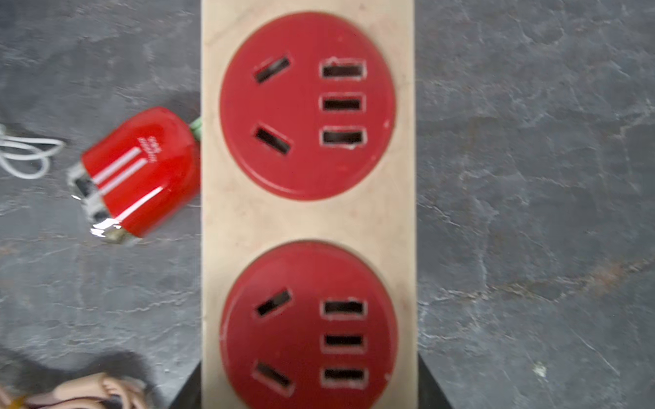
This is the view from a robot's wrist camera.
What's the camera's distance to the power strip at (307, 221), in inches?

2.7in

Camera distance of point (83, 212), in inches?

7.8in

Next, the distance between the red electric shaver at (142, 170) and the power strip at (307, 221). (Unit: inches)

5.5in

